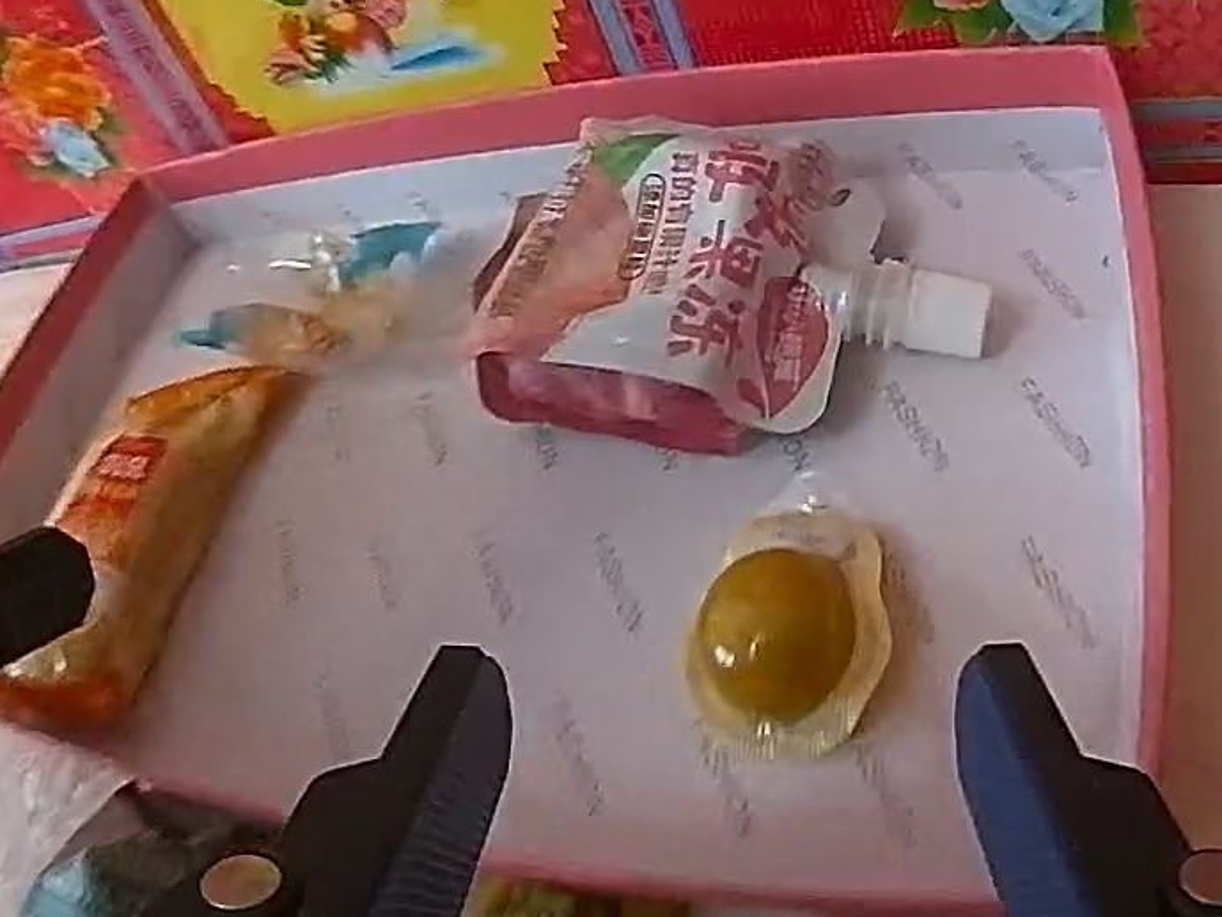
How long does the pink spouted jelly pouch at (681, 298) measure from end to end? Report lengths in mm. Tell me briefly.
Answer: A ruler laid along the pink spouted jelly pouch at (681, 298) would read about 98 millimeters.
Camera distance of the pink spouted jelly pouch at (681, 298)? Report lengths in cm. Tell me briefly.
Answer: The pink spouted jelly pouch at (681, 298) is at a depth of 20.1 centimeters.
